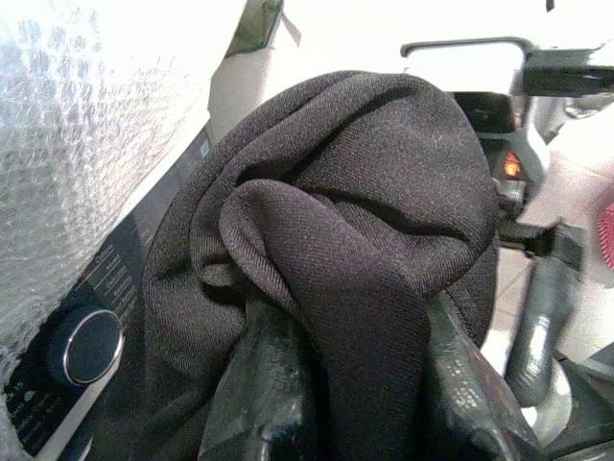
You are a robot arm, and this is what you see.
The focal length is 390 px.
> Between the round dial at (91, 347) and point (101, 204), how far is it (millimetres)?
106
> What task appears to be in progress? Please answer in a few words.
Handling a piece of laundry
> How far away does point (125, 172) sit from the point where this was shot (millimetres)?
221
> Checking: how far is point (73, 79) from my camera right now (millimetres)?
133
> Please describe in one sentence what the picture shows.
A bunched-up dark cloth is held in the jaws of a gripper, beside a dark panel with a round knob and some translucent bubble-textured wrapping, with other equipment in the background.
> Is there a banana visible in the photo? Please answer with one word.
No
